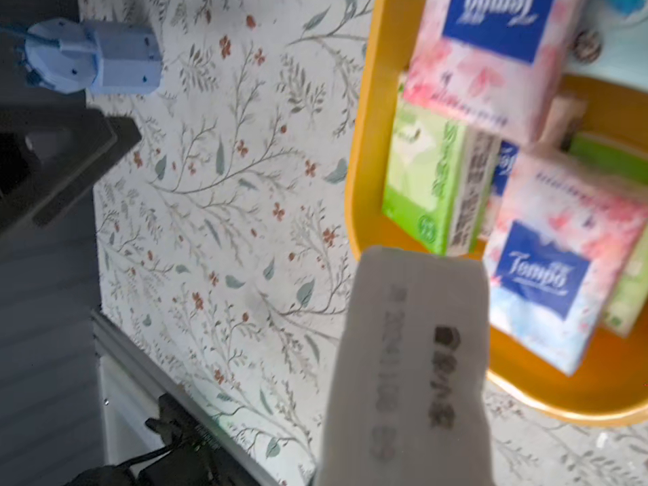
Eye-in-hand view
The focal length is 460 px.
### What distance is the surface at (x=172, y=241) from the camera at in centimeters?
53.9 centimetres.

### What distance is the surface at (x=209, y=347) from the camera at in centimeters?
52.9 centimetres.

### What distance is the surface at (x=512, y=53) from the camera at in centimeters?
13.9 centimetres.

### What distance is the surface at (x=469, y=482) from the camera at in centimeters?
6.8 centimetres.

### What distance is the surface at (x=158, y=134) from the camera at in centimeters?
50.9 centimetres.

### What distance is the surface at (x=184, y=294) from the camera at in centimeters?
54.6 centimetres.

